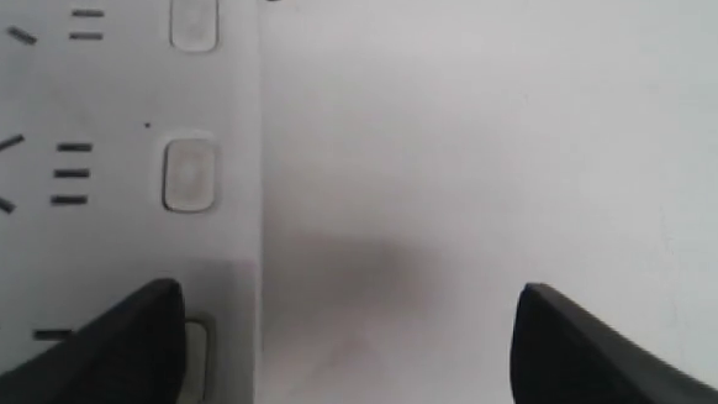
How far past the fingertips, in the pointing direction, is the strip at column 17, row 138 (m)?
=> 0.028 metres
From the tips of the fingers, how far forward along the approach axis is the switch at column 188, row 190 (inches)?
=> 1.0 inches
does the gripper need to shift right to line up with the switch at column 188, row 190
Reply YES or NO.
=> NO
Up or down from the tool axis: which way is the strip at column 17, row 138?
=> up
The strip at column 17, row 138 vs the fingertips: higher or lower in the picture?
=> higher
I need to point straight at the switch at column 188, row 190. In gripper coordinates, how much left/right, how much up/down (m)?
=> left by 0.035 metres, then up by 0.026 metres
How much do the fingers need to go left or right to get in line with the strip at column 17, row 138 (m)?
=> left by 0.071 metres
